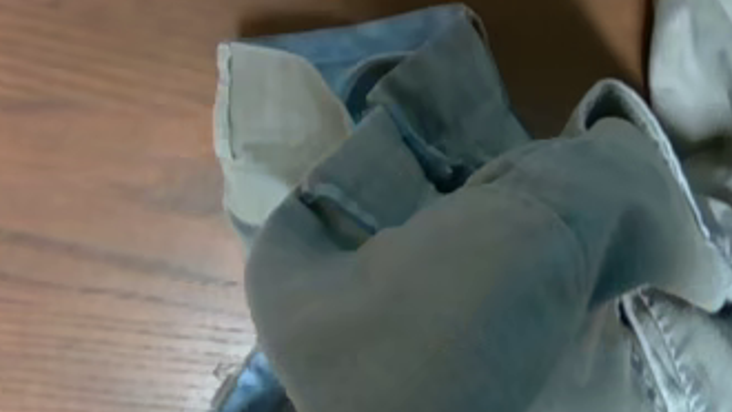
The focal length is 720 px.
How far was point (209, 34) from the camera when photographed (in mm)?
347

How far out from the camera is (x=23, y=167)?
13.77 inches

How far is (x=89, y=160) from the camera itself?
0.350 metres

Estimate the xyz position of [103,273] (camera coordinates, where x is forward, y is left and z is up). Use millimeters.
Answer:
(354, 123, -32)

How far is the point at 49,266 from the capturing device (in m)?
0.353

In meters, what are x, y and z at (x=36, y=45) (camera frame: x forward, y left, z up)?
(0.346, 0.151, 0.075)

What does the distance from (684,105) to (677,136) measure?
0.016 metres

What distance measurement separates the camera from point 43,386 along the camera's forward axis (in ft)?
1.173

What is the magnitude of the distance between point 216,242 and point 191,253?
0.041 feet

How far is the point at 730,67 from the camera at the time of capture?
34.1cm

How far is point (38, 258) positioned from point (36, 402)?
6.9 centimetres

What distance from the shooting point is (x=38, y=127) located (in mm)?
349

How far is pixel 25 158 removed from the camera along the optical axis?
0.350 meters

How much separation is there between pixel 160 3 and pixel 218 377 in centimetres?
18.1

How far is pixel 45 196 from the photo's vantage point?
351 millimetres

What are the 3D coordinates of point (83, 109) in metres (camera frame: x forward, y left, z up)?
(0.348, 0.131, 0.045)
